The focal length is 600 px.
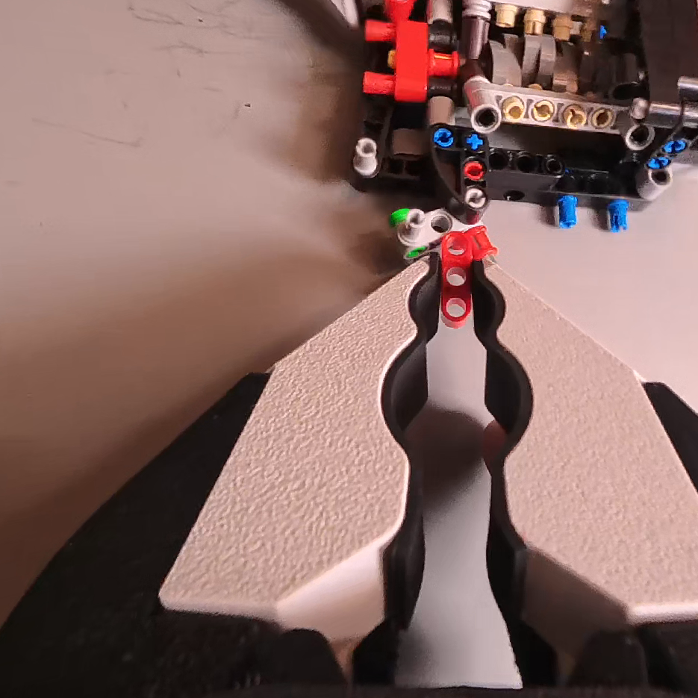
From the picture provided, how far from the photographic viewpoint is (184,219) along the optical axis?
171mm

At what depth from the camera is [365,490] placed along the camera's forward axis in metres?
0.078

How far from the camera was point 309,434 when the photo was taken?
88 mm

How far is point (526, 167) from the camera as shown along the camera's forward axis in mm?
155

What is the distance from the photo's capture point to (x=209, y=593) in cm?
7.0
